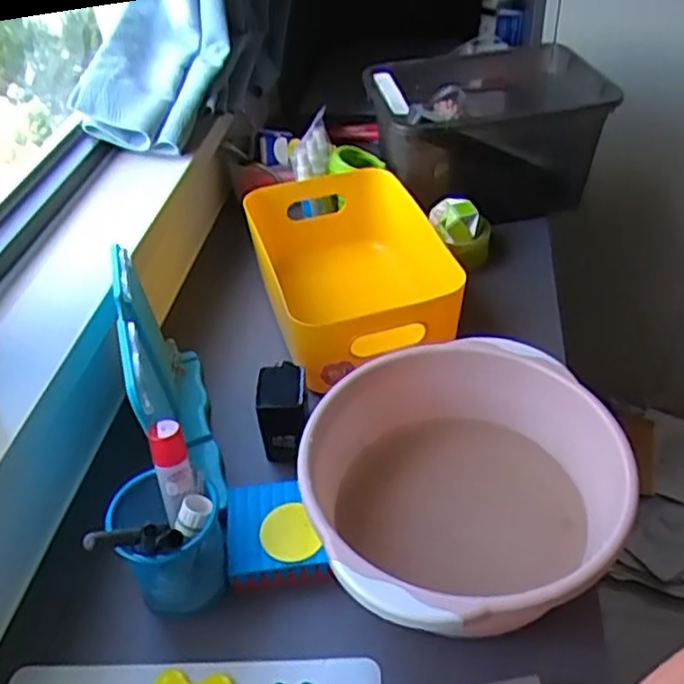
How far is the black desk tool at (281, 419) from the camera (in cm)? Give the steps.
Edge pixels: (284, 361), (288, 464)
Real span across the view ≈ 10.6 cm
Apparent span = sqrt((288 - 284)^2 + (464 - 361)^2) = 103 px
Focal length ≈ 700 px
Distance from the camera = focal length * real span / apparent span = 700 * 10.6 / 103 = 72.0 cm
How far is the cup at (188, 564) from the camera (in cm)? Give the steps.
Edge pixels: (153, 469), (153, 611)
Real span across the view ≈ 12.0 cm
Apparent span = 611 - 469 = 142 px
Distance from the camera = focal length * real span / apparent span = 700 * 12.0 / 142 = 59.2 cm
